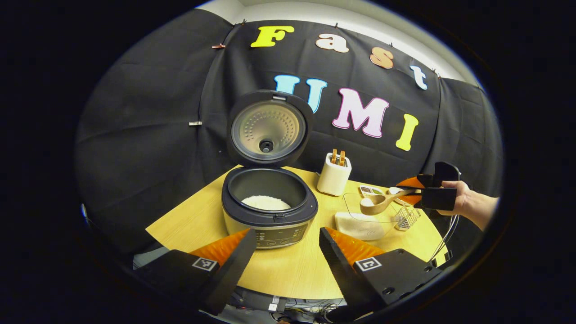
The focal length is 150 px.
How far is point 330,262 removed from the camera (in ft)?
0.31

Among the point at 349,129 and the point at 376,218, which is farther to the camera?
the point at 349,129

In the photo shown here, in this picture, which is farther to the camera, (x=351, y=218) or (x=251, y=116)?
(x=351, y=218)

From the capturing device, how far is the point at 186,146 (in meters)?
0.76

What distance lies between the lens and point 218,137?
2.868ft

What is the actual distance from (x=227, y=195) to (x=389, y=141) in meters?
0.98

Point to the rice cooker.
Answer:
(268, 207)

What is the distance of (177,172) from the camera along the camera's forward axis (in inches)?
28.65

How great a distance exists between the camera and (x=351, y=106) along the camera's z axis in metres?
0.76

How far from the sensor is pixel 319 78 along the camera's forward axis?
73.1cm

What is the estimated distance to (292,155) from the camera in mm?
440

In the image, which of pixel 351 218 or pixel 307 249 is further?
pixel 351 218

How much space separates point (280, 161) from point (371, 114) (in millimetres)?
724

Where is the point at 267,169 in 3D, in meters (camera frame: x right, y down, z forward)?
(-0.061, 0.016, 0.433)

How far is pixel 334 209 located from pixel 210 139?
34.88 inches

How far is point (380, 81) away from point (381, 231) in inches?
38.73

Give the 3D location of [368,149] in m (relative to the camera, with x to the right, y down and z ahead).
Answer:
(0.518, -0.118, 0.821)

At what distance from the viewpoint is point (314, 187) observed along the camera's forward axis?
0.69m
